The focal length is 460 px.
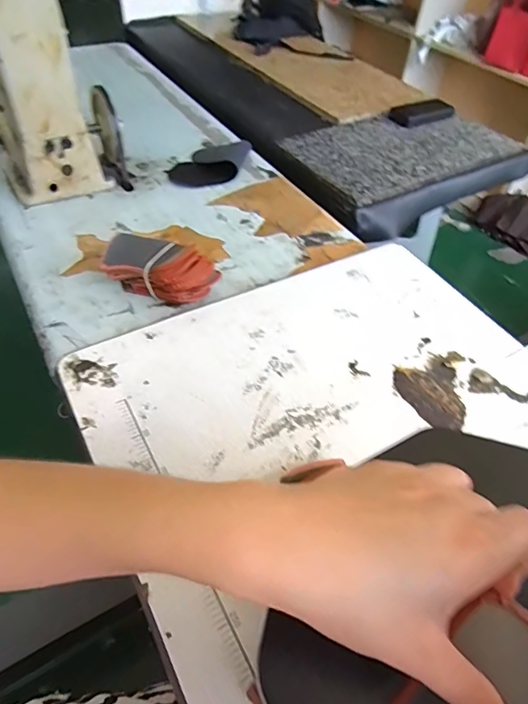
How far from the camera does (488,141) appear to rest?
104.0 centimetres

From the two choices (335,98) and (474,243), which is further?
(474,243)

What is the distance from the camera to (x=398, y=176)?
3.005 ft

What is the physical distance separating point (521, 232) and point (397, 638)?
2.399 metres

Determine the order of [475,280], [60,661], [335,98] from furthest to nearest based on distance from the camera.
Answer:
[475,280], [335,98], [60,661]

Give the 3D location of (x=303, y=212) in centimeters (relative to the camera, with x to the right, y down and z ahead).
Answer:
(7.1, -25.1, 82.2)

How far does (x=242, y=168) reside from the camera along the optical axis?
35.48 inches

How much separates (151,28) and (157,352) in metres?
1.540

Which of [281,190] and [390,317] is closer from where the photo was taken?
[390,317]

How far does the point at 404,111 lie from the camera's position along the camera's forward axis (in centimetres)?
110.1

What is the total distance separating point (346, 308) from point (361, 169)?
44.4 centimetres

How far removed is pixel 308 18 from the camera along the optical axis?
1.518m

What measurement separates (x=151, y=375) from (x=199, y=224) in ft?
1.135

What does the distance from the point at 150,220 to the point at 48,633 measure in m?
0.729

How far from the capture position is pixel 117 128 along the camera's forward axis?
810mm

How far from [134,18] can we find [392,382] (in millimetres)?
1640

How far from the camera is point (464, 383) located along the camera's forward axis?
0.553m

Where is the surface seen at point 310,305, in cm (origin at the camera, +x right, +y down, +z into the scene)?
(6.3, -6.3, 62.1)

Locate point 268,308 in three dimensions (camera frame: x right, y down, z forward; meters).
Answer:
(0.006, -0.058, 0.611)

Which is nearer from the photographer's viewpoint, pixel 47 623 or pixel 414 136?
pixel 47 623

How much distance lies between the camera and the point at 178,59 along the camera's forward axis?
5.046 ft

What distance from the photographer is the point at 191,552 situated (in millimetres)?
178

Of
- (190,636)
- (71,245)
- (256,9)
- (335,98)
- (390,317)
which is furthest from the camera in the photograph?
(256,9)
